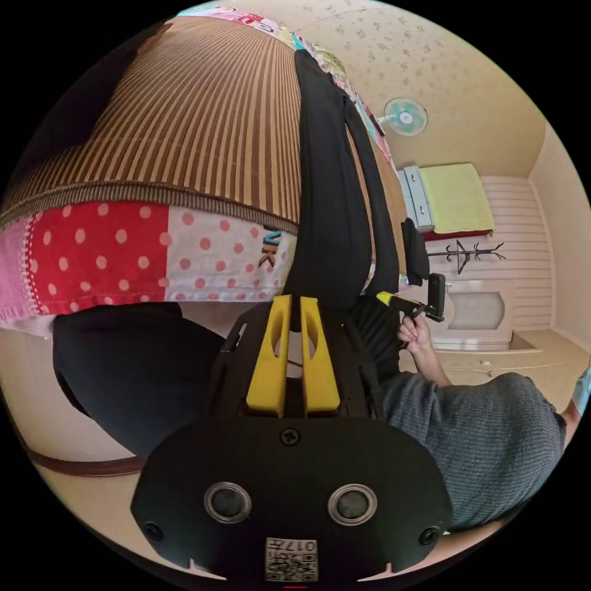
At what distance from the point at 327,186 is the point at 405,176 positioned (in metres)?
2.518

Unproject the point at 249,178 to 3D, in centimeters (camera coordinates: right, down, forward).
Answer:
(-4.6, -11.3, 13.3)

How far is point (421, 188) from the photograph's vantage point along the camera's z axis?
5.253 ft

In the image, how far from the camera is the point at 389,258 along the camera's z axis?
490 mm

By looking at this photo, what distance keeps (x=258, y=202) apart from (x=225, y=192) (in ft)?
0.110

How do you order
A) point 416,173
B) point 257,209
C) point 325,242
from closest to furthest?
point 257,209
point 325,242
point 416,173

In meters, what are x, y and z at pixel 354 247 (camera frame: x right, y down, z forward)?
(0.100, -0.095, 0.289)

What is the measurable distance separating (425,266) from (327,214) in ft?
3.262

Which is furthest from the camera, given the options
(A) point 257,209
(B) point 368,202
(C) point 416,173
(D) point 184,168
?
(C) point 416,173

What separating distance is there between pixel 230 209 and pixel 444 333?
9.635 ft

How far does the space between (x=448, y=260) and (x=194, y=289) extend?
9.067 feet

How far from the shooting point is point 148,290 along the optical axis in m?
0.100

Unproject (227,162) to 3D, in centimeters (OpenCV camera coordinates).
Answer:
(-6.2, -12.2, 11.6)

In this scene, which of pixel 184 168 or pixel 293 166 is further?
pixel 293 166

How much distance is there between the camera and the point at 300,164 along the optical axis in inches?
7.59

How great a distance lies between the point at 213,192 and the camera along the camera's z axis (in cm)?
10.9

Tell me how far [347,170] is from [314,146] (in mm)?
115

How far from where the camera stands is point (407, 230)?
2.779 ft

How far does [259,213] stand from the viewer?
0.145m

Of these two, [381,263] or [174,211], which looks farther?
[381,263]

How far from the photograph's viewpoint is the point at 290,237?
0.601ft

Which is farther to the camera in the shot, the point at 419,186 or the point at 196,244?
the point at 419,186

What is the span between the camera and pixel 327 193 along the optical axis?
226 millimetres
